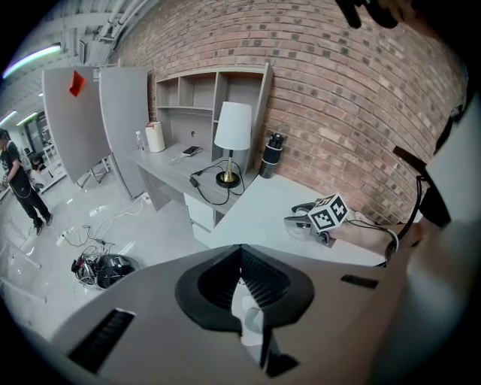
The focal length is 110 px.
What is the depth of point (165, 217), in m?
1.123
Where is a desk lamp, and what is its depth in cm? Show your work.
Position in the image: (233, 135)
Edges: (214, 141), (247, 148)
Apparent size = √((247 − 214)² + (148 − 141)²) = 34 px
Real size ≈ 14.0 cm
Distance = focal length × real size ÷ apparent size = 110 × 14.0 ÷ 34 = 45.3 cm
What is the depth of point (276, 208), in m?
0.500
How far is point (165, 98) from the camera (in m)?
0.725
